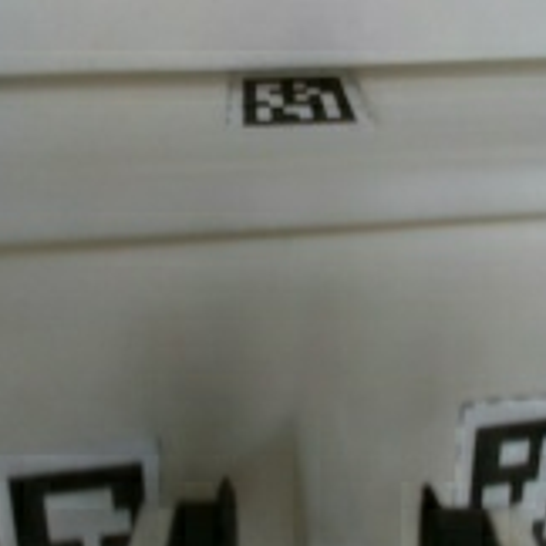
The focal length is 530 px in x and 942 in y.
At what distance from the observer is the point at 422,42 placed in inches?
3.86

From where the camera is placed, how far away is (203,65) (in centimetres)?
9.6

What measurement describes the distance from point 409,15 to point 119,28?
5.2 centimetres

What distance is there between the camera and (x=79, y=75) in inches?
3.75

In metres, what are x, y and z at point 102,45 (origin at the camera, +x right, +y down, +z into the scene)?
(-0.030, -0.022, 0.094)

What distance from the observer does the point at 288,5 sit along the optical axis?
94 mm

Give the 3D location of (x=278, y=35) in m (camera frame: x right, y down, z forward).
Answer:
(0.001, -0.024, 0.096)

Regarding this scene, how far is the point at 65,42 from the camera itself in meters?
0.09

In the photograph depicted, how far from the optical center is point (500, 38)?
10.0 cm

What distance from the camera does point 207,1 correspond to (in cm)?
9.3

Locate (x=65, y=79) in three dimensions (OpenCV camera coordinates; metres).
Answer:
(-0.036, -0.019, 0.096)

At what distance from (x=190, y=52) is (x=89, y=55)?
1.7 centimetres

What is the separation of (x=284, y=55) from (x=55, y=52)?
0.130 feet

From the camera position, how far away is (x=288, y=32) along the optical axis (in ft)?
0.31

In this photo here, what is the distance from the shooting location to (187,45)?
0.312 ft
